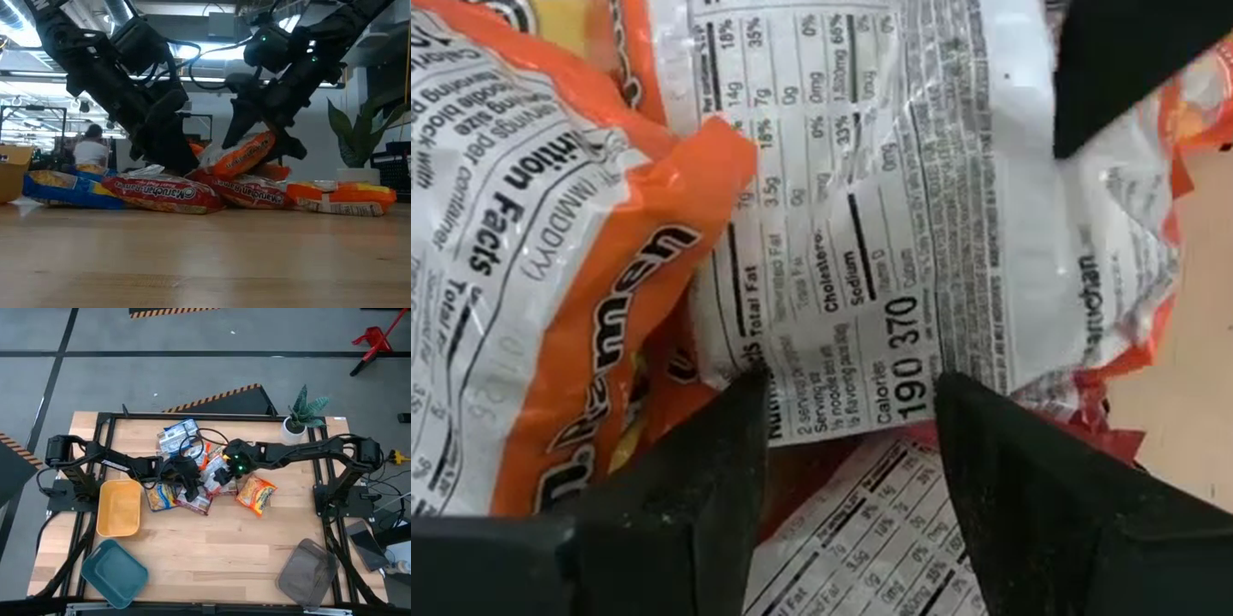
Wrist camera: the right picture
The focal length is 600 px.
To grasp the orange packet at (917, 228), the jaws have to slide right.
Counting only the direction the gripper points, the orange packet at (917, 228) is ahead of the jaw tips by 0.008 m.
